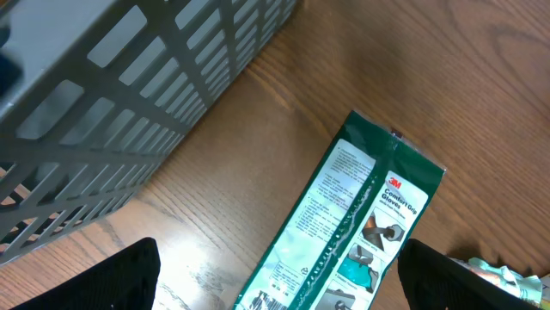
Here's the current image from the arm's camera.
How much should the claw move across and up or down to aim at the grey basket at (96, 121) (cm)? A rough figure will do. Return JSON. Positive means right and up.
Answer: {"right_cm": -8, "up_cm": 3}
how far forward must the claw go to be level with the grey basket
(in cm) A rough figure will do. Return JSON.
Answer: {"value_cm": 5}
